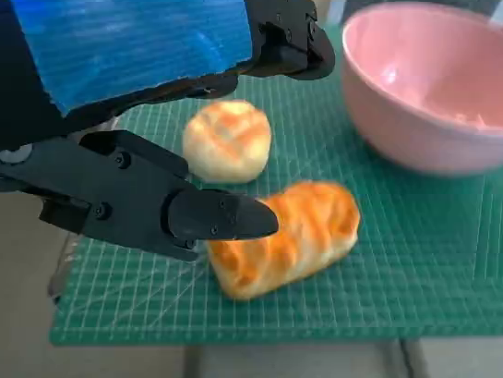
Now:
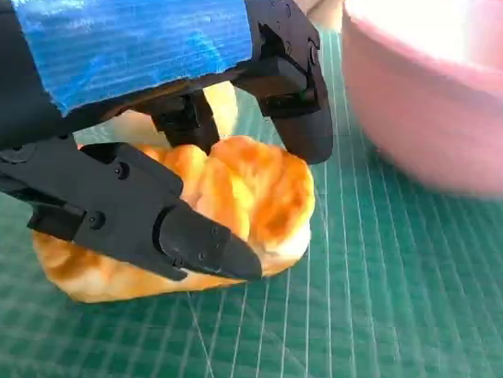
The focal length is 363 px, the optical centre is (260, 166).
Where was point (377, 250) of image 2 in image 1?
[384, 224]
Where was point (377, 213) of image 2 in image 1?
[379, 197]
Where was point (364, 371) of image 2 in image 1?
[391, 298]
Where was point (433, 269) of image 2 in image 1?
[419, 229]
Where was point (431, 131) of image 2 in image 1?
[411, 148]
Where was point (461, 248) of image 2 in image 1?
[434, 211]
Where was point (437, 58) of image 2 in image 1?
[413, 111]
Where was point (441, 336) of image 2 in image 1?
[429, 270]
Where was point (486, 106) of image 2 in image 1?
[444, 138]
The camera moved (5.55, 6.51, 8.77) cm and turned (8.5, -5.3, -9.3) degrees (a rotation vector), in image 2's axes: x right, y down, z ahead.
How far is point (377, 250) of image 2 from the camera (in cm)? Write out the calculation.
Same point in image 1: (384, 224)
Lens distortion: small
Without the rotation = (384, 224) rotated by (-8.5, 5.3, 9.3) degrees = (412, 308)
Shift in y = 308 − 250 = 58 px
Pixels from centre = 308 − 166 = 142 px
Depth = (focal length × move down − pixels from centre × move ahead) ÷ shift = (363 × 6.51 − 142 × 8.77) ÷ 58 = (2363.13 − 1245.34) ÷ 58 = 1117.79 ÷ 58 = 19.3 cm
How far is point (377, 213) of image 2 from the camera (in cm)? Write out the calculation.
Same point in image 1: (379, 197)
Lens distortion: small
Without the rotation = (379, 197) rotated by (-8.5, 5.3, 9.3) degrees = (410, 277)
Shift in y = 277 − 213 = 64 px
Pixels from centre = 277 − 166 = 111 px
Depth = (focal length × move down − pixels from centre × move ahead) ÷ shift = (363 × 6.51 − 111 × 8.77) ÷ 64 = (2363.13 − 973.47) ÷ 64 = 1389.66 ÷ 64 = 21.7 cm
